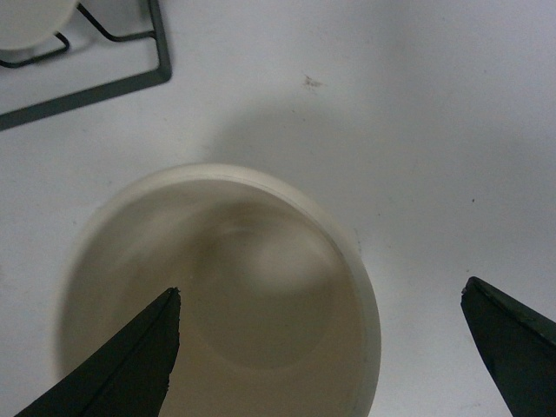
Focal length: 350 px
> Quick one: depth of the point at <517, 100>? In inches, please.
6.7 in or so.
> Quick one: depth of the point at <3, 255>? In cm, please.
The point at <3, 255> sits about 19.9 cm away.
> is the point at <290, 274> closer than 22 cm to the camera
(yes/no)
Yes
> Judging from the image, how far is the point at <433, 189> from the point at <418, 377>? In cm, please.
Around 9.1 cm, point to point.
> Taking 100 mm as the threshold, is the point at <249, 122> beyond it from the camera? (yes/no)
Yes
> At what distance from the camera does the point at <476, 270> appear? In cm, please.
Estimated at 16.5 cm.
